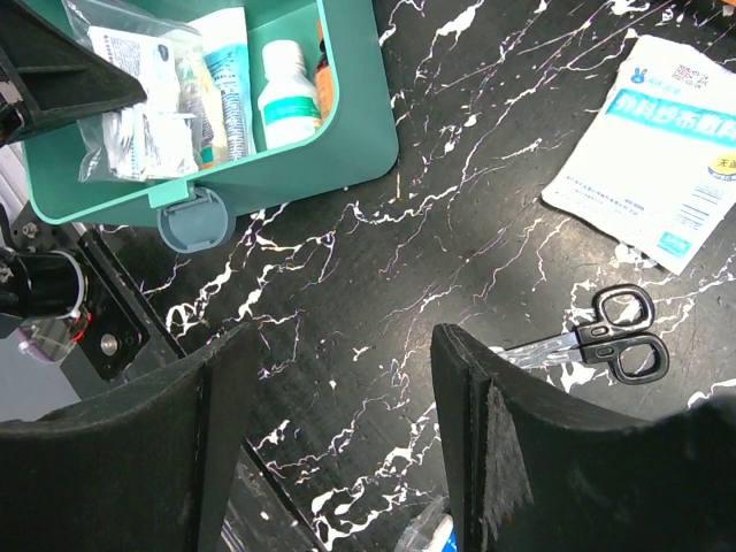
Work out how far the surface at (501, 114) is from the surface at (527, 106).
1.6 centimeters
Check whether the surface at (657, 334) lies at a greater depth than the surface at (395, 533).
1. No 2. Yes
1.
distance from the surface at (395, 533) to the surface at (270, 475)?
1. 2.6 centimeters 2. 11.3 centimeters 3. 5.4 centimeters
2.
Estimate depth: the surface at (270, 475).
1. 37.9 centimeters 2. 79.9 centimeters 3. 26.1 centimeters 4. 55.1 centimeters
1.
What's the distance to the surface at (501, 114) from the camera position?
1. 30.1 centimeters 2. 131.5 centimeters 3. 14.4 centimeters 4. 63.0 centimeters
1.
